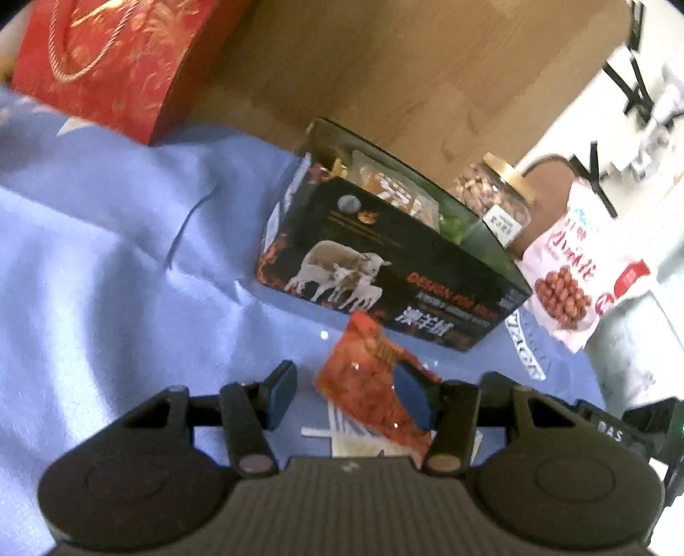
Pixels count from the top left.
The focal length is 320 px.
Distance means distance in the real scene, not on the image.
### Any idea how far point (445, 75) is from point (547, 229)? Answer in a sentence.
Taking depth into account, point (445, 75) and point (547, 229) are 12.3 inches apart.

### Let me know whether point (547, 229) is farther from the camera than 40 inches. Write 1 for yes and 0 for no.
0

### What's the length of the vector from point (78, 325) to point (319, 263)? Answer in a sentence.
Measured in 3D, the distance from point (78, 325) to point (319, 263) is 5.3 inches.

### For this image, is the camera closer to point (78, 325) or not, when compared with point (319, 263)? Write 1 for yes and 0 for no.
1

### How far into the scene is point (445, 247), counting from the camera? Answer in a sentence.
From where the picture was taken, point (445, 247) is about 7.3 inches away.

